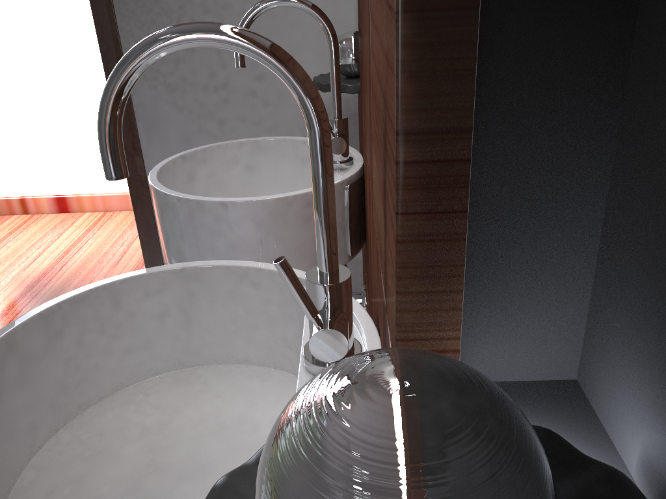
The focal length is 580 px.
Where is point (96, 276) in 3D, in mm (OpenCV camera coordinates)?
(-1078, 123, 2629)

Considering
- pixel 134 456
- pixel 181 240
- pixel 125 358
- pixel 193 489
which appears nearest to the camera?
pixel 193 489

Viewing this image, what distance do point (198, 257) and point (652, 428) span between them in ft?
2.75

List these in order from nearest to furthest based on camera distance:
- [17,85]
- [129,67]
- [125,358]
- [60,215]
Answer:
[129,67] < [125,358] < [17,85] < [60,215]

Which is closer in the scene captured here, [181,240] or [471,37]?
[471,37]

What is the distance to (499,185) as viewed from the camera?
0.32 metres

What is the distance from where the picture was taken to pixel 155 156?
5.29ft

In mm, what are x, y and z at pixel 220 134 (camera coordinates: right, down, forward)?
(-310, -315, 1583)

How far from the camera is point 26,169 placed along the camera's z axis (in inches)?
130

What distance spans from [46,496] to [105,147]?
39 centimetres

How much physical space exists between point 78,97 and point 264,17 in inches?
81.5

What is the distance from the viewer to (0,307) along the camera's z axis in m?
2.41

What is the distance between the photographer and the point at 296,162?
1318 millimetres

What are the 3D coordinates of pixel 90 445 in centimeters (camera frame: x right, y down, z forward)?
(-28, 23, 67)

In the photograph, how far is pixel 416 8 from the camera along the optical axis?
274 millimetres

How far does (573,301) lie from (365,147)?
1.95 feet

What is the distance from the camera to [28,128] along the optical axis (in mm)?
3197

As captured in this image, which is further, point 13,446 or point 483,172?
point 13,446

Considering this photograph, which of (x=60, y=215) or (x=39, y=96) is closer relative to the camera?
(x=39, y=96)

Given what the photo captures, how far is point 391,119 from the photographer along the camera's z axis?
0.32 m

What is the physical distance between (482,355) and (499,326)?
0.08 feet

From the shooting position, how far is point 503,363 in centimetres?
37

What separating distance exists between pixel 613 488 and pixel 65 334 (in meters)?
0.61
